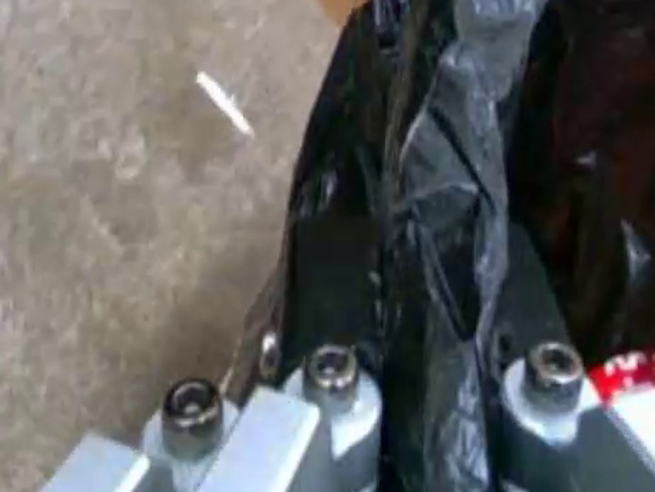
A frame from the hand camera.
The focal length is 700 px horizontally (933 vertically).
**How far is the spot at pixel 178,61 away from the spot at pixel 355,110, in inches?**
about 13.0 inches

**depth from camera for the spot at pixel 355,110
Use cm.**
about 14.1 centimetres

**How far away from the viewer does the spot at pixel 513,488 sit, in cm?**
about 9.6 centimetres

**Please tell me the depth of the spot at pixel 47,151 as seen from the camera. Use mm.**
about 376 millimetres

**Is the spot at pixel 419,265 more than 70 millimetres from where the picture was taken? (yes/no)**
yes

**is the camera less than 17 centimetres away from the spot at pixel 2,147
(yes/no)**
no

